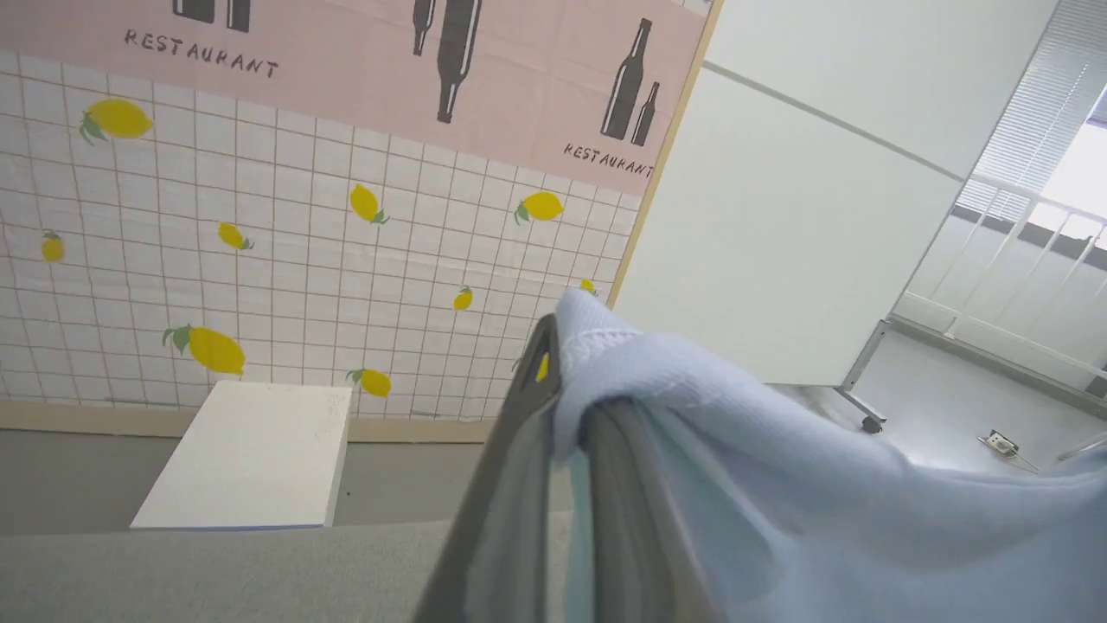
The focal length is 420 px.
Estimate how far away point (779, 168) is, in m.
1.07
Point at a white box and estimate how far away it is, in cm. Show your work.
Position in the image: (252, 458)
Endpoints: (172, 453), (343, 463)
Size in the image = √((343 - 172)² + (463 - 453)²) = 171 px
Real size ≈ 23.7 cm
Distance from the camera = focal length × real size / size in the image = 420 × 23.7 / 171 = 58.2 cm
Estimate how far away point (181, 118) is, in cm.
54.3
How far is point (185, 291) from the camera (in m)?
0.64
